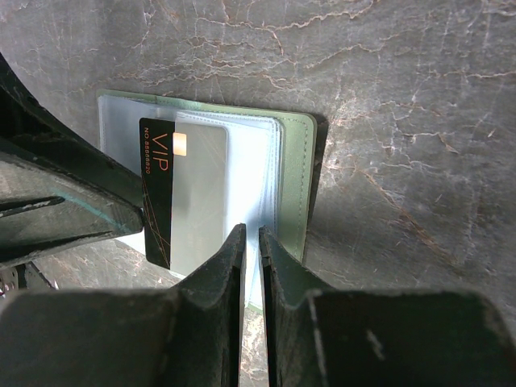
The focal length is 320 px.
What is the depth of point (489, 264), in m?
0.107
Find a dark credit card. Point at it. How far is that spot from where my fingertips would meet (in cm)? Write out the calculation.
Where the fingertips would meet: pixel (252, 232), depth ≈ 14.9 cm
Dark credit card: pixel (156, 155), depth ≈ 16.2 cm
Forward = object depth - fingertip depth = 16.2 - 14.9 = 1.3 cm
Right of the fingertips ≈ -4.9 cm
Down from the fingertips ≈ -3.8 cm
Total distance = √(forward² + right² + down²) = √(1.3² + (-4.9)² + (-3.8)²) = 6.3 cm
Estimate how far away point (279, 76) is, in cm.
13.6
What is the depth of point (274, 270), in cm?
9.0
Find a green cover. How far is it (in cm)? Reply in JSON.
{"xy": [300, 125], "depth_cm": 13.3}
